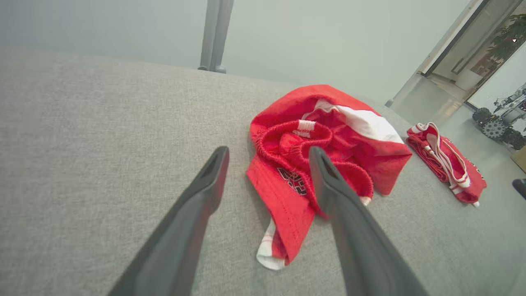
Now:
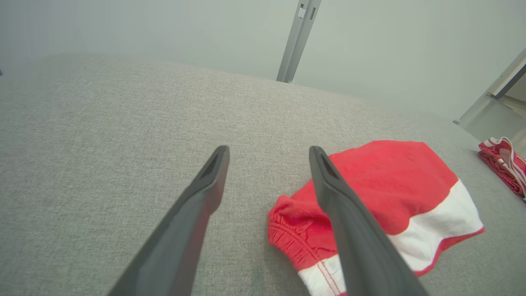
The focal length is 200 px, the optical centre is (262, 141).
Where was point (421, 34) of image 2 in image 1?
[353, 13]
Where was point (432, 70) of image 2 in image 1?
[365, 51]
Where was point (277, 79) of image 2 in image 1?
[202, 63]
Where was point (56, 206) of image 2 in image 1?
out of view
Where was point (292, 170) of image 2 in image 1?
[148, 214]
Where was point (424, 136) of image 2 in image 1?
hidden
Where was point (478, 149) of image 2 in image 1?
[406, 135]
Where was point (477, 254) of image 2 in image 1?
hidden
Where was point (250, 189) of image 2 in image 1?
[54, 267]
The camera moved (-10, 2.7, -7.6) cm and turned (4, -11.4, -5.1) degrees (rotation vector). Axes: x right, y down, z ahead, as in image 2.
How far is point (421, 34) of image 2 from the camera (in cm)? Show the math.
In image 1: (353, 13)
Lens distortion: too large to triangulate
Estimated depth ≈ 72.0 cm
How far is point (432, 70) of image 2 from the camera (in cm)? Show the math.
In image 1: (365, 51)
Lens distortion: too large to triangulate
Estimated depth ≈ 82.2 cm
